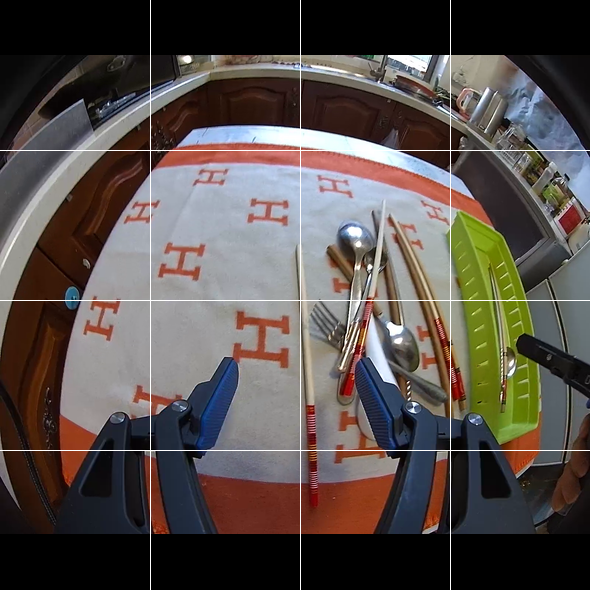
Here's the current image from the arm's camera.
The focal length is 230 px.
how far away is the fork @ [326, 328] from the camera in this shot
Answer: ~195 mm
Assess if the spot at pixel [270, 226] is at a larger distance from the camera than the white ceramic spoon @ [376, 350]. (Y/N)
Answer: Y
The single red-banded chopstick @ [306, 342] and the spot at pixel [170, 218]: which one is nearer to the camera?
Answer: the single red-banded chopstick @ [306, 342]
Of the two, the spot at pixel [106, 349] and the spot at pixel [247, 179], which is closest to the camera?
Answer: the spot at pixel [106, 349]
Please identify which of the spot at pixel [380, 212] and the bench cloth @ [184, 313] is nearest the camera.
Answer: the bench cloth @ [184, 313]
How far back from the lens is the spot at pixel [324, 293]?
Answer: ~209 mm
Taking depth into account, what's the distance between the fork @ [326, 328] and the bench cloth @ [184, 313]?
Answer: ~127 mm
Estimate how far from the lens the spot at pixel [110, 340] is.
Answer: ~165 mm
